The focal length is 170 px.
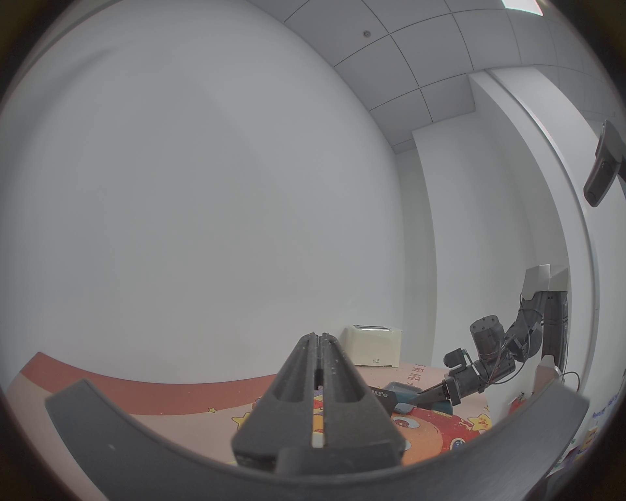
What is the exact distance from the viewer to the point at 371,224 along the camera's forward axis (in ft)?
3.371

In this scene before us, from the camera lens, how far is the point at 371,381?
0.460 metres

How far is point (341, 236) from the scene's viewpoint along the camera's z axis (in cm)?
77.4

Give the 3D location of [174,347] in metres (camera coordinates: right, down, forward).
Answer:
(-0.313, 0.217, 0.281)

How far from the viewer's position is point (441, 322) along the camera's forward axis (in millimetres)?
1063

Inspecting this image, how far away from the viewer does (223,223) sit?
404 mm

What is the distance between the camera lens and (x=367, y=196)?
104.3 cm

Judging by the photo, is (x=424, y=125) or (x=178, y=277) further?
(x=424, y=125)

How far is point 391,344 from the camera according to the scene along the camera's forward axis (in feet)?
1.998

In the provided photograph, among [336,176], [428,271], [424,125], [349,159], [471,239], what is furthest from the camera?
[424,125]

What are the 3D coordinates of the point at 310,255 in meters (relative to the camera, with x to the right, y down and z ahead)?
(-0.014, 0.019, 0.621)

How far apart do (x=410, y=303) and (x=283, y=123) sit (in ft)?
5.178

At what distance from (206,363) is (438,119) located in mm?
2588

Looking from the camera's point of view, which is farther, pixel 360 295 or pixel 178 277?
pixel 360 295

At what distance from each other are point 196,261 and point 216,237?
77 millimetres

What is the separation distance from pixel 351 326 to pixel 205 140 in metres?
0.840

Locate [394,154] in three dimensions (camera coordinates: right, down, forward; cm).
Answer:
(99.5, -120.2, 185.3)

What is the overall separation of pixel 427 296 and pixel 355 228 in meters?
0.969

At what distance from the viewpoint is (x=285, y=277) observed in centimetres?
53.1

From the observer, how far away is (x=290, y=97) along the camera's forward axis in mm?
627

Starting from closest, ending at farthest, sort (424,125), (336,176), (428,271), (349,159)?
1. (336,176)
2. (349,159)
3. (428,271)
4. (424,125)

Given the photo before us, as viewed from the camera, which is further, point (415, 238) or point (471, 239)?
point (415, 238)

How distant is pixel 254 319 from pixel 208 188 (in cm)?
37.2
